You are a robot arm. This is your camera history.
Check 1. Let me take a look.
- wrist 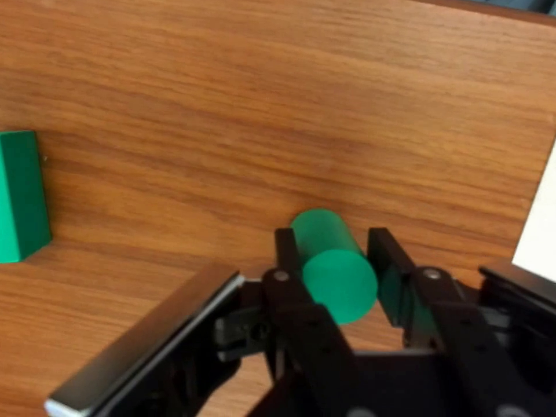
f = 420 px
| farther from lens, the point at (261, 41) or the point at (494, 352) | The point at (261, 41). |
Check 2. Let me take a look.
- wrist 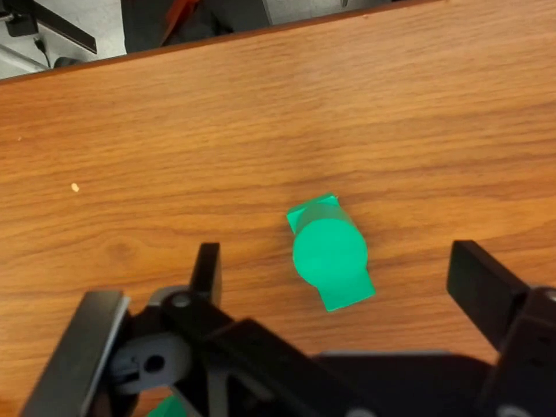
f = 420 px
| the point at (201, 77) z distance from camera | 255 mm. |
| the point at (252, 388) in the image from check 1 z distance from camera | 245 mm. |
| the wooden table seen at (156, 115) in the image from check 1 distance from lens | 205 mm. |
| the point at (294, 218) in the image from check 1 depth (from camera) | 215 mm. |
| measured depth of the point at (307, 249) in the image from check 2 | 231 mm. |
